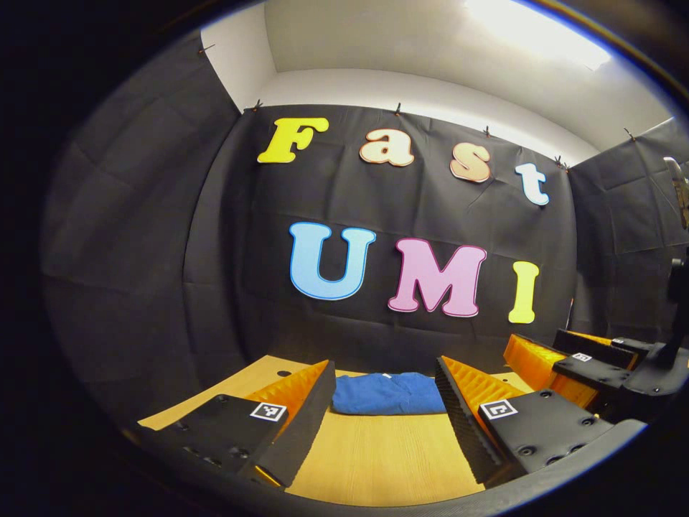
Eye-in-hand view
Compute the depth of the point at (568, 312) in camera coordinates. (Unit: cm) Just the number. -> 67.7
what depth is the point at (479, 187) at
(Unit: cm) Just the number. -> 81.1
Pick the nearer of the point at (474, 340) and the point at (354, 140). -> point at (474, 340)
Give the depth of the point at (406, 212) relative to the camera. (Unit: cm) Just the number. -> 83.5
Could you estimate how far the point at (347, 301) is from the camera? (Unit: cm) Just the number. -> 83.0
